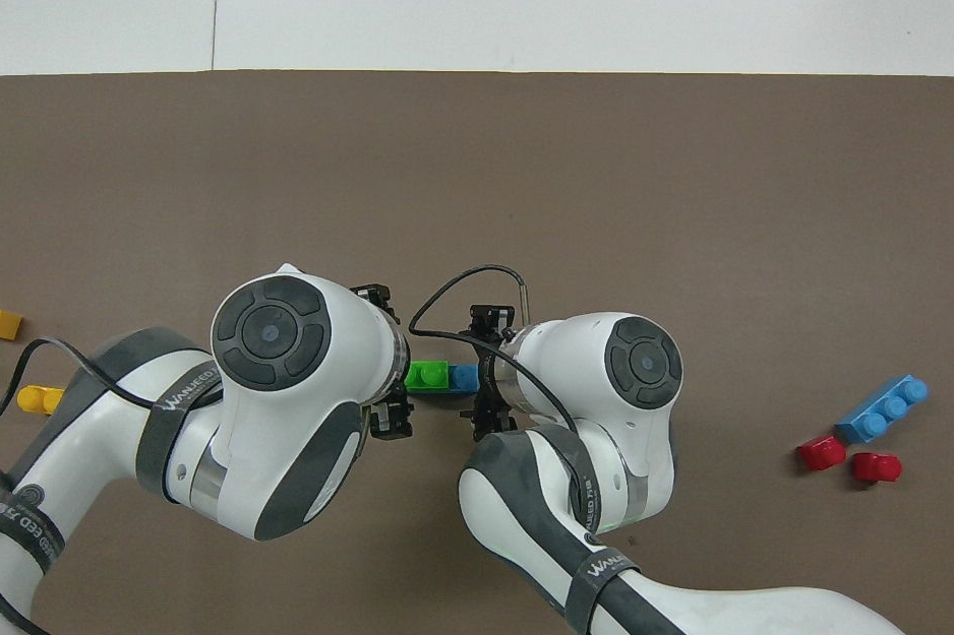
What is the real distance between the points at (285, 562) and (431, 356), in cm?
30.3
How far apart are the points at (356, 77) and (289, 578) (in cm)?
63.0
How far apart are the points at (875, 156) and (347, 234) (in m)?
0.677
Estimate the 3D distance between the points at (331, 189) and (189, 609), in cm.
53.5
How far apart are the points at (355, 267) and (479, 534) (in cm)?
45.8
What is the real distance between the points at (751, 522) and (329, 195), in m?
0.662
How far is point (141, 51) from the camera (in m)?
0.912
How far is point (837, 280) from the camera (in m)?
0.873
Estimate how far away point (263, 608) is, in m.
0.821
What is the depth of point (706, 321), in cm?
86.5
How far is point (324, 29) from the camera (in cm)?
91.2
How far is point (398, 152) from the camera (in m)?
0.889
